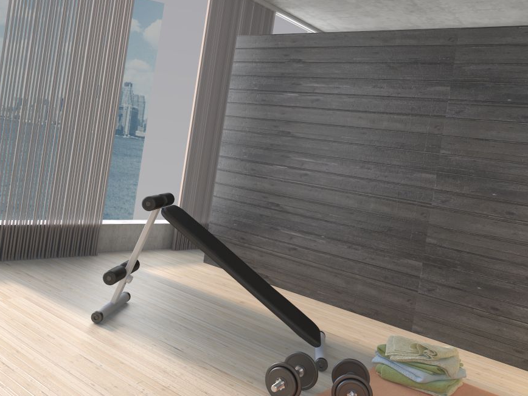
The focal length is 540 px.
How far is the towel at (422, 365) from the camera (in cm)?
292.9
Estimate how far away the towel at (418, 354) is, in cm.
290.0
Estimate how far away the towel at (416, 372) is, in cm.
290.5
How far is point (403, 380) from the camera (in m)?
2.84
